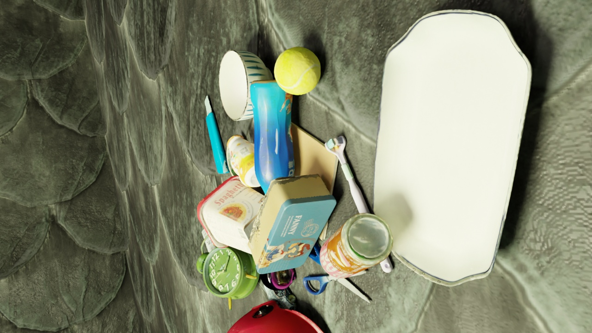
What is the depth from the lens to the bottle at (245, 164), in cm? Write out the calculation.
Edge pixels: (239, 135), (247, 186)
Actual size across the line of sight ~ 9.3 cm
Size in pixels = sqrt((247 - 239)**2 + (186 - 135)**2) = 52 px
Focal length ~ 420 px
Distance = focal length * actual size / size in pixels = 420 * 9.3 / 52 = 75.1 cm
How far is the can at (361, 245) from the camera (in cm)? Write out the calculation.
Edge pixels: (320, 263), (389, 229)
Actual size across the line of sight ~ 9.4 cm
Size in pixels = sqrt((389 - 320)**2 + (263 - 229)**2) = 77 px
Distance = focal length * actual size / size in pixels = 420 * 9.4 / 77 = 51.3 cm
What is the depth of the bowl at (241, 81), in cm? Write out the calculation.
Edge pixels: (244, 51), (244, 120)
Actual size across the line of sight ~ 11.8 cm
Size in pixels = 120 - 51 = 69 px
Distance = focal length * actual size / size in pixels = 420 * 11.8 / 69 = 71.8 cm
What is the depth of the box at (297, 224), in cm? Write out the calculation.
Edge pixels: (313, 174), (263, 274)
Actual size across the line of sight ~ 16.6 cm
Size in pixels = sqrt((313 - 263)**2 + (274 - 174)**2) = 112 px
Distance = focal length * actual size / size in pixels = 420 * 16.6 / 112 = 62.3 cm
